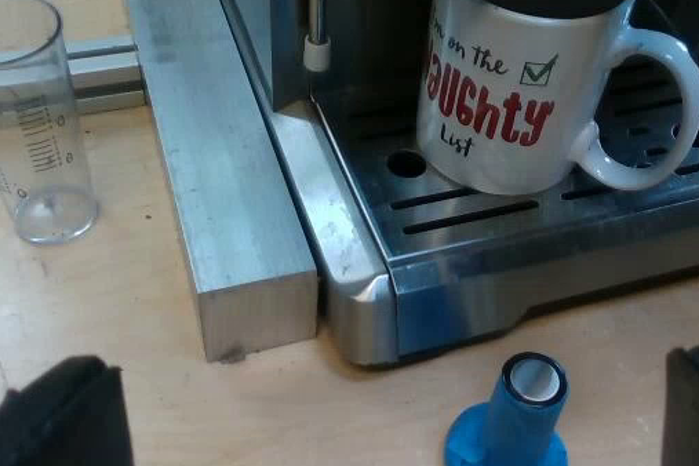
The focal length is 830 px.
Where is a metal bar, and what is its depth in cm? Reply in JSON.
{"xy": [251, 264], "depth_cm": 35.4}
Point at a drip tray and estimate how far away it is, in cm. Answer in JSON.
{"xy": [474, 259], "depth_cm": 36.0}
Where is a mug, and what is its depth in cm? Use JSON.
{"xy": [530, 32], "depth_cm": 31.9}
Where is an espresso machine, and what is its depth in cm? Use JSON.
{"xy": [432, 264], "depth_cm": 35.5}
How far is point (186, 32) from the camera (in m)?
0.459
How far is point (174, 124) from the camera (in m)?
0.409
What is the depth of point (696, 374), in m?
0.107
